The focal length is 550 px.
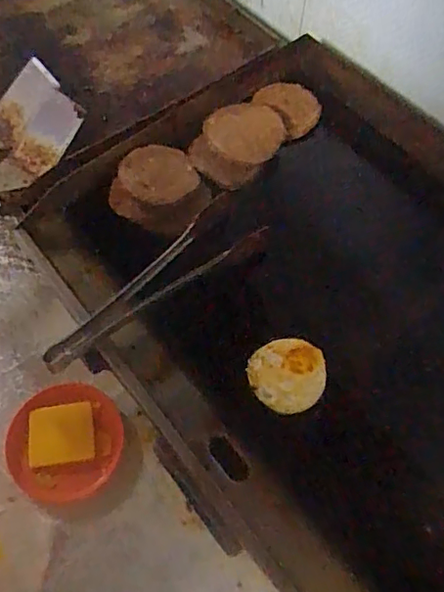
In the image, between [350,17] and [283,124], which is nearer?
[283,124]

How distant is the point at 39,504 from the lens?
0.66 metres

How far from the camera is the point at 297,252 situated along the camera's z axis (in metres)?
0.64

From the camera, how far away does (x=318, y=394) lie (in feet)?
1.88

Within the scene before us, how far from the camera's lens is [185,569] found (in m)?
0.64

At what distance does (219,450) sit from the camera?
0.56 m

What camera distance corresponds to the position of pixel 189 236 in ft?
2.10

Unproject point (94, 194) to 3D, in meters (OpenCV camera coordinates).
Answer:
(-0.154, -0.123, 0.659)

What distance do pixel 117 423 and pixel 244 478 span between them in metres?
0.23

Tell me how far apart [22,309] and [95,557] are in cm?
34.6

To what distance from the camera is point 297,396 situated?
57.0 centimetres

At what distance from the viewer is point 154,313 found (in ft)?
1.97

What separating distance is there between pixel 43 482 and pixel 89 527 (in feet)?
0.26

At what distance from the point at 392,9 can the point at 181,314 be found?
1.656ft

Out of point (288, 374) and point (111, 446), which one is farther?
point (111, 446)

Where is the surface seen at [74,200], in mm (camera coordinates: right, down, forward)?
(-178, -116, 661)

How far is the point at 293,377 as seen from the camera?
57.8 cm

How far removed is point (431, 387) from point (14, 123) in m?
0.61

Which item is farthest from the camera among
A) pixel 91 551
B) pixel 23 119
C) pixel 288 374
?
pixel 23 119

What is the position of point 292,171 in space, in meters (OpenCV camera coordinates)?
(0.087, -0.152, 0.678)

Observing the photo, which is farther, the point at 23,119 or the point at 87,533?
the point at 23,119

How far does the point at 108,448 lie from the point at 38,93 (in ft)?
1.54

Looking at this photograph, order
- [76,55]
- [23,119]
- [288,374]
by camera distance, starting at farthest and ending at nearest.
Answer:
[76,55]
[23,119]
[288,374]
